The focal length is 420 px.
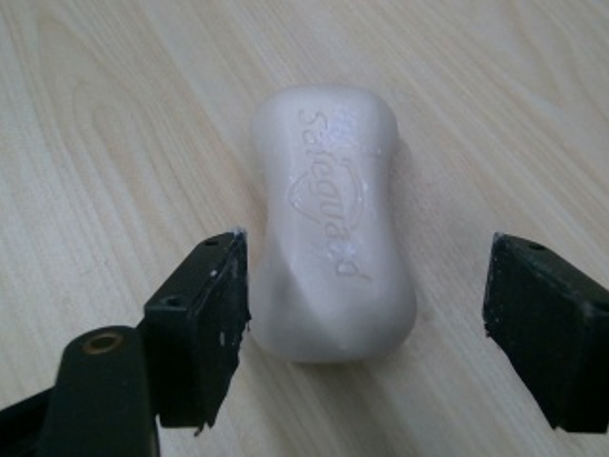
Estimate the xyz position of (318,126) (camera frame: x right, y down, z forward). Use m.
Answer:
(0.005, -0.032, 0.132)

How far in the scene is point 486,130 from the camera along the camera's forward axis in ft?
0.55

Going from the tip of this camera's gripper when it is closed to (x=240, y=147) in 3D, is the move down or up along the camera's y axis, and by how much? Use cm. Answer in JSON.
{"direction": "up", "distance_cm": 3.8}

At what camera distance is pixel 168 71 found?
0.571 ft

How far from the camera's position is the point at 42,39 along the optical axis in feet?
0.58

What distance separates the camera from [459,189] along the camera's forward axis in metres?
0.16

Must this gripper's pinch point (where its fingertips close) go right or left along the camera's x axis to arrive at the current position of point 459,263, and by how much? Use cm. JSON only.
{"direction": "right", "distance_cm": 4.3}

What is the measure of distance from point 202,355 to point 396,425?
0.09 m

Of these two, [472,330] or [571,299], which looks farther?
[472,330]

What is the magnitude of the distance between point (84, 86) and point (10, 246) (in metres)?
0.07

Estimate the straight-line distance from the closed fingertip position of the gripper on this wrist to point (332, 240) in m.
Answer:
0.01

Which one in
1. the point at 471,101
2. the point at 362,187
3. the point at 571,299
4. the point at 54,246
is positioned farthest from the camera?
the point at 471,101

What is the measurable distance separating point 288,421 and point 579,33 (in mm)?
209

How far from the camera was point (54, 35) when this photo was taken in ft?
0.58

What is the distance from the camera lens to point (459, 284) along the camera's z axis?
0.490 ft

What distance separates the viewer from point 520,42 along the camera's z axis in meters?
0.18

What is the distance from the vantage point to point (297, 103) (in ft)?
0.44

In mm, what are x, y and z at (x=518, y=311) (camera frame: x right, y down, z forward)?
(44, 17, 82)

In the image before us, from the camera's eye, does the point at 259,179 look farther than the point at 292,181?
Yes

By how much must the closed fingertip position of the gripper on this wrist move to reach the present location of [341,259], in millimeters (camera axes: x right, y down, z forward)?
(-4, 3, 7)

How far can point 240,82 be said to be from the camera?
17.3 centimetres

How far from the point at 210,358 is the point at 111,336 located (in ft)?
0.05

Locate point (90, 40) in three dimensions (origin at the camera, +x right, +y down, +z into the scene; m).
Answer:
(-0.090, -0.079, 0.178)

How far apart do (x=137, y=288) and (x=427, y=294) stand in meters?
0.10

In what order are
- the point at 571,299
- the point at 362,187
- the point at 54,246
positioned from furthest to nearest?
1. the point at 54,246
2. the point at 362,187
3. the point at 571,299

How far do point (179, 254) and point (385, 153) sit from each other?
8.1 cm

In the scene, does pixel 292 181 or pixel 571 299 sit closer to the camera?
pixel 571 299
